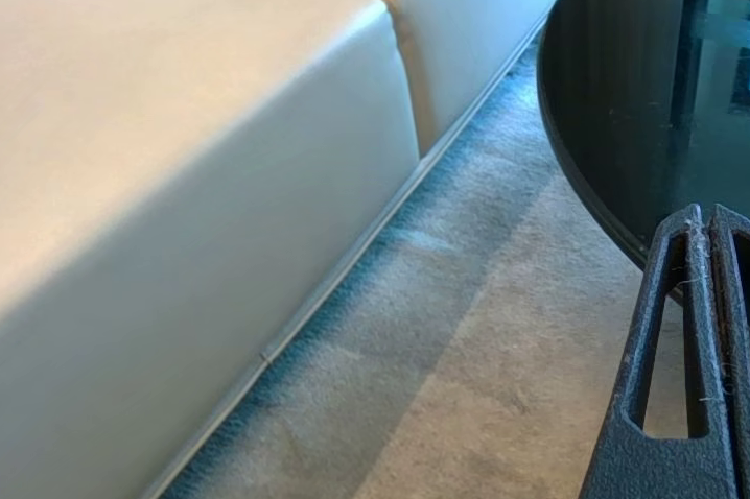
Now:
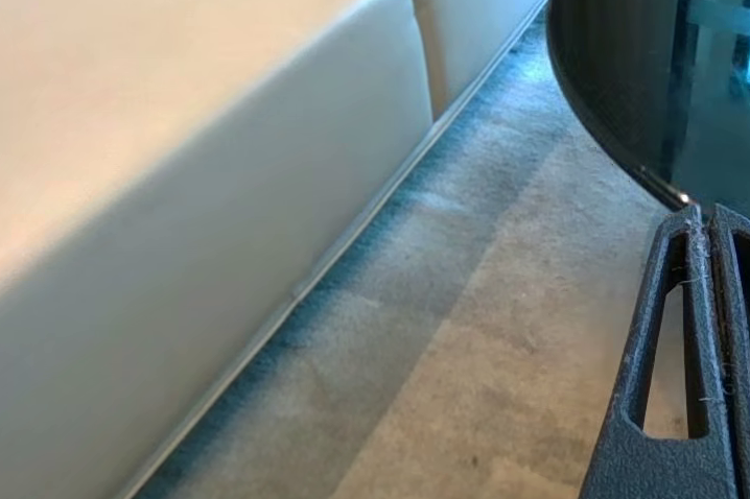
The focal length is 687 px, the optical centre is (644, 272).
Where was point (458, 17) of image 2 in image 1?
[446, 47]
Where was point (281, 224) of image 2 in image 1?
[246, 286]
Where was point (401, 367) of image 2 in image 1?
[381, 428]
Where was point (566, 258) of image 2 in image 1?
[561, 304]
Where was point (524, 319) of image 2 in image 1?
[515, 374]
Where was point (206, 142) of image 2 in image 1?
[154, 209]
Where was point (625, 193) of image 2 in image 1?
hidden
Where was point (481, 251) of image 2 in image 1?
[470, 295]
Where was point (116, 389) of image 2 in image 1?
[47, 489]
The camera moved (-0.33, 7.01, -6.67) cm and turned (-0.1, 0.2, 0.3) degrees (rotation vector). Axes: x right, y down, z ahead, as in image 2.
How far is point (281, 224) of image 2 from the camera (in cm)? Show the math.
Match in image 1: (246, 286)
Lens distortion: small
Without the rotation = (246, 286) rotated by (0.1, -0.2, -0.3) degrees = (243, 287)
Parallax in y = 287 − 224 = 63 px
Pixels from centre = 287 − 272 = 15 px
Depth = (focal length × move down − pixels from centre × move ahead) ÷ parallax = (687 × 7.01 − 15 × (-6.67)) ÷ 63 = (4815.87 − (-100.05)) ÷ 63 = 4915.92 ÷ 63 = 78.0 cm
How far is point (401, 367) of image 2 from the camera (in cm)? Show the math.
Match in image 1: (381, 428)
Lens distortion: small
Without the rotation = (381, 428) rotated by (0.1, -0.2, -0.3) degrees = (379, 428)
Parallax in y = 428 − 367 = 61 px
Pixels from centre = 428 − 272 = 156 px
Depth = (focal length × move down − pixels from centre × move ahead) ÷ parallax = (687 × 7.01 − 156 × (-6.67)) ÷ 61 = (4815.87 − (-1040.52)) ÷ 61 = 5856.39 ÷ 61 = 96.0 cm
